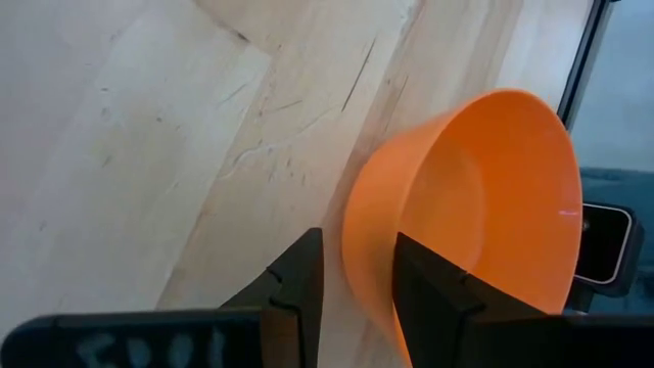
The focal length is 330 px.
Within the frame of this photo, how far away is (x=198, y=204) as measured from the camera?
4.43 inches

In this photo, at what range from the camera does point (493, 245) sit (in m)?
0.17

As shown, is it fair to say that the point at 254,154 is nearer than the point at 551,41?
Yes

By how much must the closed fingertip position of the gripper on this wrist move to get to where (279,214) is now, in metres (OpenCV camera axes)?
(-0.030, -0.009, 0.019)

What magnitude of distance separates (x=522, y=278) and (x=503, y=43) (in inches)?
5.31

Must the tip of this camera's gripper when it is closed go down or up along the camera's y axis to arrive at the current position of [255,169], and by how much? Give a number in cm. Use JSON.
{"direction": "up", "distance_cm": 2.6}

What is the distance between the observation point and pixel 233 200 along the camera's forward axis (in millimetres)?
119

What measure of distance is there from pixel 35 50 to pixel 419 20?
14.7 centimetres

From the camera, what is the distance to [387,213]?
106mm

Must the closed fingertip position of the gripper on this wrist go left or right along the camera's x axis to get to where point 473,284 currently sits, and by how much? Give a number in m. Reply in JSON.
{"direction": "right", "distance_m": 0.020}

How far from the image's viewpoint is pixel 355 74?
0.464 feet

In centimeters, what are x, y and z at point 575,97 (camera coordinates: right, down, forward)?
(17.0, -6.2, 22.6)

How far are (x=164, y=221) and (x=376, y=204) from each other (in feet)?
0.23

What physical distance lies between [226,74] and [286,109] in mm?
25

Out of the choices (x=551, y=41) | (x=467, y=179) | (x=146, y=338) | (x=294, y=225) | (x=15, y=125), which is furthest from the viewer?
(x=551, y=41)

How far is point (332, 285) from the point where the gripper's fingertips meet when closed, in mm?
44

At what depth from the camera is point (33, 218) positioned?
0.294 feet

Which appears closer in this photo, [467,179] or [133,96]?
[133,96]

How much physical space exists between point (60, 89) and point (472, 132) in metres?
0.15

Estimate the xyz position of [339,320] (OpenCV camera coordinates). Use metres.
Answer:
(0.004, 0.060, 0.150)

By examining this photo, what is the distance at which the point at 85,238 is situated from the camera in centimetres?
9.6

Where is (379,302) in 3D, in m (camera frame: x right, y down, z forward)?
(0.016, 0.038, 0.109)

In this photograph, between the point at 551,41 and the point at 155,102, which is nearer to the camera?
the point at 155,102

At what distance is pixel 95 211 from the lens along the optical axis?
0.318ft

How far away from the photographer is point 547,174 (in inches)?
6.01

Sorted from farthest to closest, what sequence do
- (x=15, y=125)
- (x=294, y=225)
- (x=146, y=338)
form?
(x=294, y=225)
(x=15, y=125)
(x=146, y=338)

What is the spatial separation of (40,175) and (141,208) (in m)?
0.03
